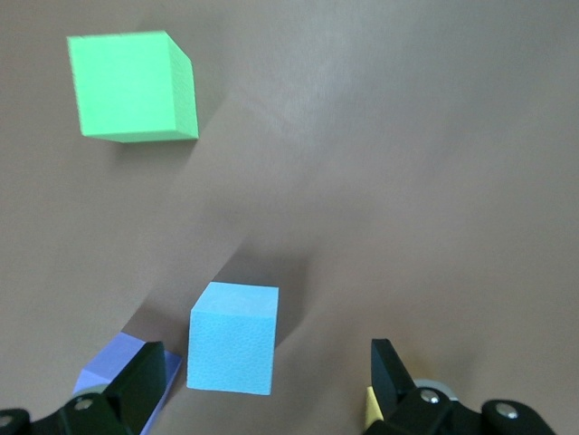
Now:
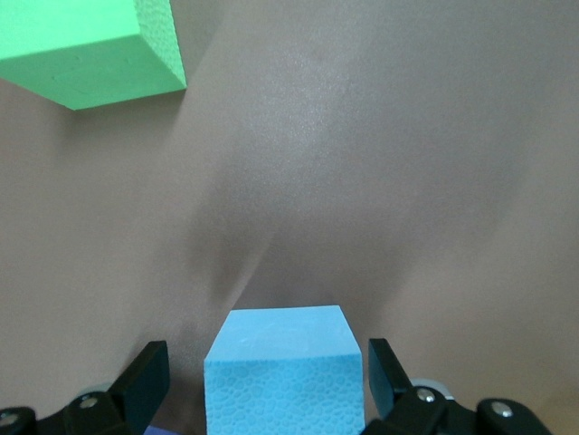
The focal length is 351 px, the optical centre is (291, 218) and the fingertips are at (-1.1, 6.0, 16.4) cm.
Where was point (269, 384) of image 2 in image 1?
[224, 327]
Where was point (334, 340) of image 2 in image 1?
[264, 309]
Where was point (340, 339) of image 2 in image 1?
[268, 309]
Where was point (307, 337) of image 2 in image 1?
[250, 305]
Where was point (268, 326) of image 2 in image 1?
[230, 295]
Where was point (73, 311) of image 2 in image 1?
[111, 269]
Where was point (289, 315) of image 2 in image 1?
[245, 290]
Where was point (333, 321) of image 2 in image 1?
[269, 297]
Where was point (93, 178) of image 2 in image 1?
[132, 187]
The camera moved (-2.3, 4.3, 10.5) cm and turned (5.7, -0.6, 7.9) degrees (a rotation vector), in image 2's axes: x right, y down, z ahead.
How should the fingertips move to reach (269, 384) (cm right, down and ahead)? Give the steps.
Same point in image 1: (224, 327)
Lens distortion: small
Corrected for the turn = (224, 327) rotated by (-5.7, 0.6, -7.9) degrees = (244, 375)
Parallax in x = 244 - 269 = -25 px
Pixels from centre = 244 - 291 = -47 px
Depth = (focal length * move right - pixels from centre * move ahead) / parallax = (351 * (-2.3) - (-47) * 10.5) / (-25) = (-807.3 - (-493.5)) / (-25) = -313.8 / (-25) = 12.6 cm
Right of the camera = (x - centre x) * depth / focal length = (269 - 291) * 12.6 / 351 = -0.8 cm
Down from the camera = (y - centre y) * depth / focal length = (384 - 218) * 12.6 / 351 = 6.0 cm
Offset = (right, down, depth) - fingertips = (-0.8, 6.0, 12.6) - (-1.1, 6.0, 16.4) = (0.3, 0.0, -3.8) cm
Would the fingertips close on that exact spot? maybe
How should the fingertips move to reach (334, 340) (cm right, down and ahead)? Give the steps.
Same point in image 1: (264, 309)
Lens distortion: small
Corrected for the turn = (264, 309) rotated by (-5.7, 0.6, -7.9) degrees = (282, 350)
Parallax in x = 282 - 334 = -52 px
Pixels from centre = 282 - 291 = -9 px
Depth = (focal length * move right - pixels from centre * move ahead) / parallax = (351 * (-2.3) - (-9) * 10.5) / (-52) = (-807.3 - (-94.5)) / (-52) = -712.8 / (-52) = 13.7 cm
Right of the camera = (x - centre x) * depth / focal length = (334 - 291) * 13.7 / 351 = 1.7 cm
Down from the camera = (y - centre y) * depth / focal length = (340 - 218) * 13.7 / 351 = 4.8 cm
Offset = (right, down, depth) - fingertips = (1.7, 4.8, 13.7) - (-1.1, 6.0, 16.4) = (2.8, -1.2, -2.7) cm
Would the fingertips close on that exact spot? maybe
